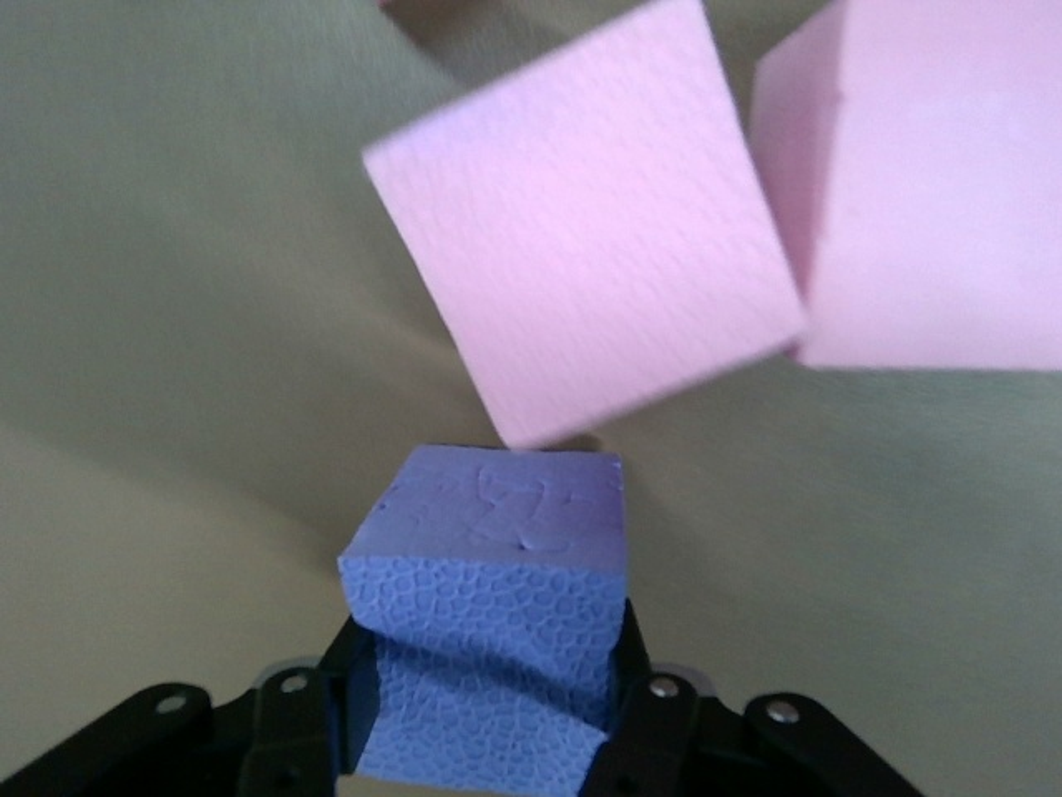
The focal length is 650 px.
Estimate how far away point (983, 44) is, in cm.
10.0
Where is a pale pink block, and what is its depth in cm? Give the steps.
Pixel: (581, 215)
Endpoints: (525, 68), (684, 386)
Span in pixels = √((684 − 525)² + (386 − 68)²) = 356 px
Physical span ≈ 6.0 cm
Depth = focal length × physical span / span in pixels = 650 × 6.0 / 356 = 11.0 cm
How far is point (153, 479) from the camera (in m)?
0.204
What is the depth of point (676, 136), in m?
0.104
